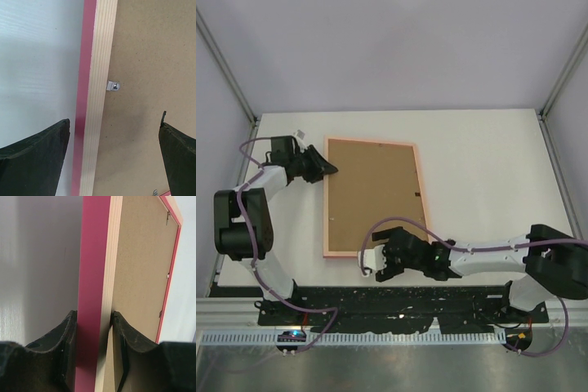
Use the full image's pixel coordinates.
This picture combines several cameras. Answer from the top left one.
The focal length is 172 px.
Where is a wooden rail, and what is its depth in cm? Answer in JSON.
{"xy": [100, 109], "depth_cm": 14.0}
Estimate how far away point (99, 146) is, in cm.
17.1
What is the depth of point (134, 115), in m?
0.185
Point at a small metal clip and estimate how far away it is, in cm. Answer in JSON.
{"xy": [113, 86], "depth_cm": 15.5}
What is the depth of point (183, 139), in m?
0.102
